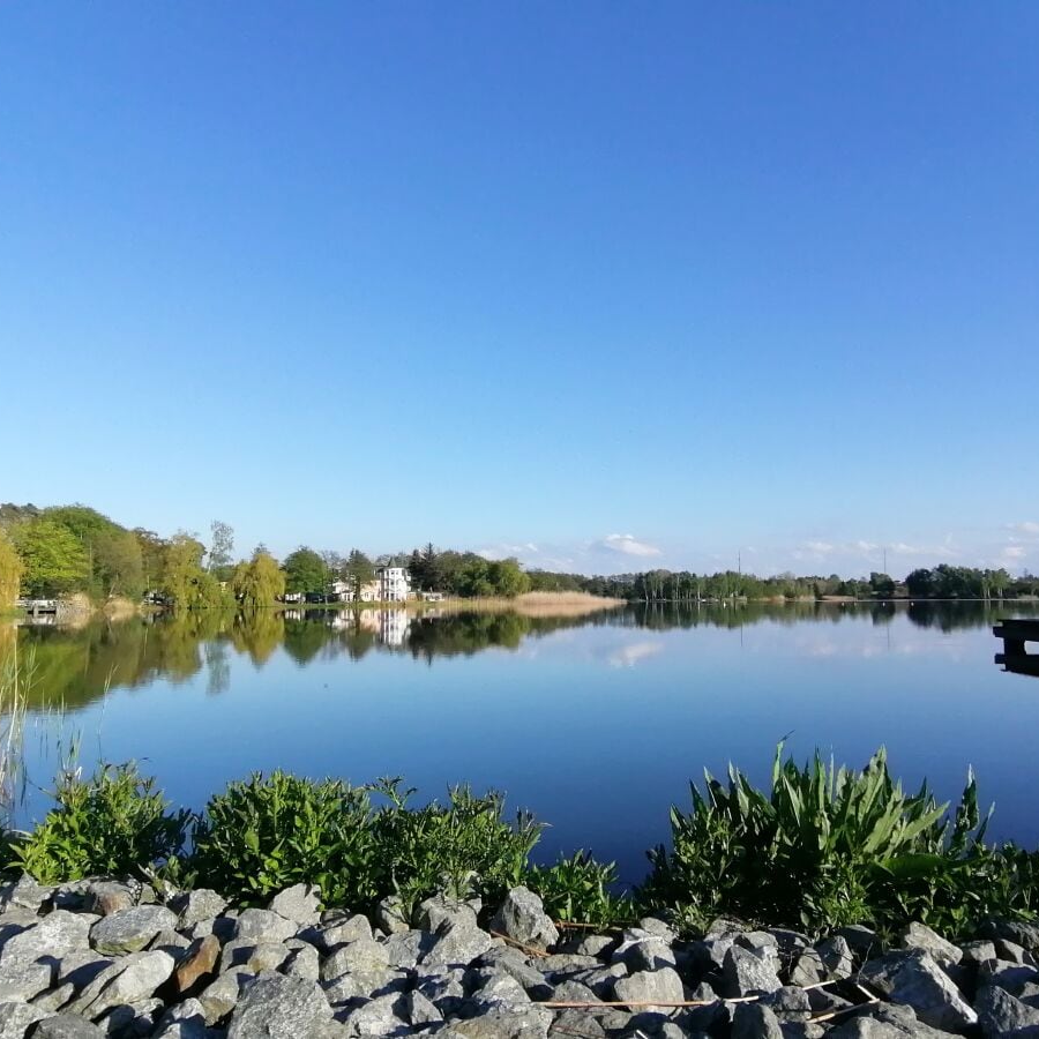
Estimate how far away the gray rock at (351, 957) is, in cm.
290.8
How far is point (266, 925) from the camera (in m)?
3.178
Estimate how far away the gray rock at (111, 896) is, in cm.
349.8
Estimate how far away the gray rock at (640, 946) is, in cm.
307.4
